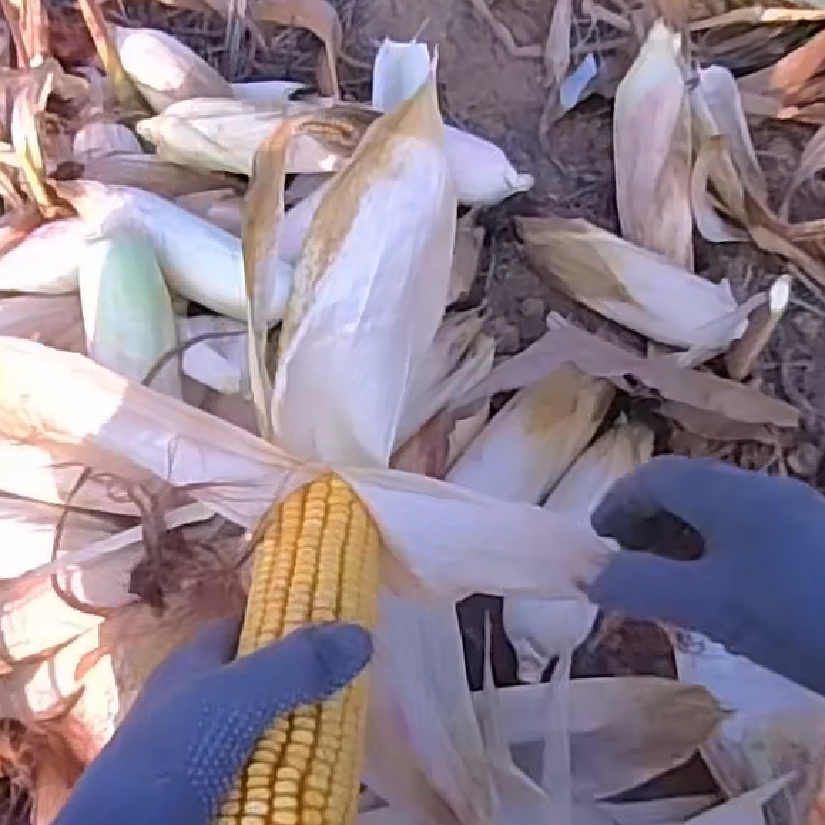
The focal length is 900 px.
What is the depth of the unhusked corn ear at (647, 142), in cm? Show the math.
Endpoints: (661, 17), (664, 257)
Actual size ≈ 23.5 cm
Apparent size = √((664 − 661)² + (257 − 17)²) = 240 px
Depth = focal length × actual size / apparent size = 900 × 23.5 / 240 = 88.1 cm
